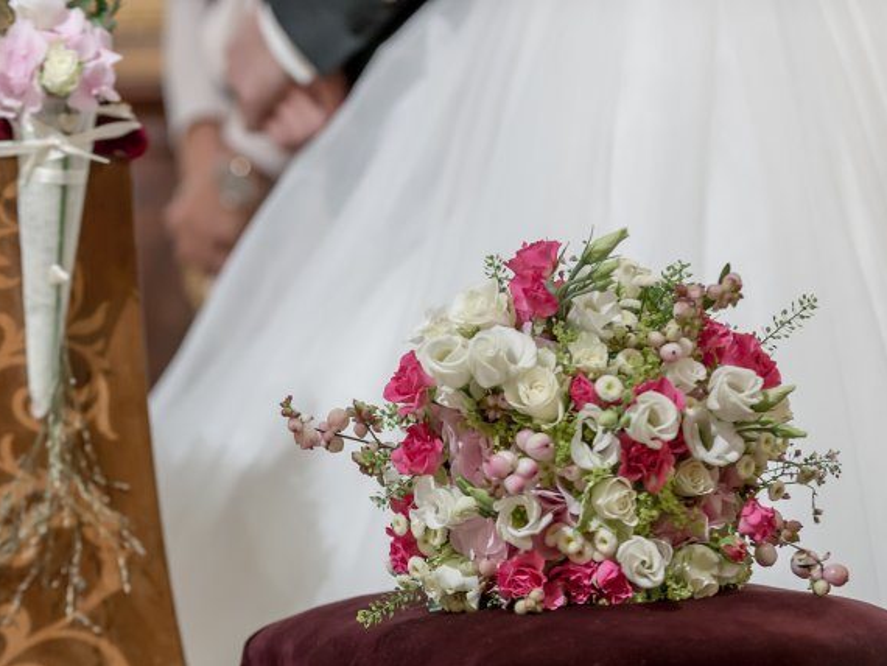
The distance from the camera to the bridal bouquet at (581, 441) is 164cm.
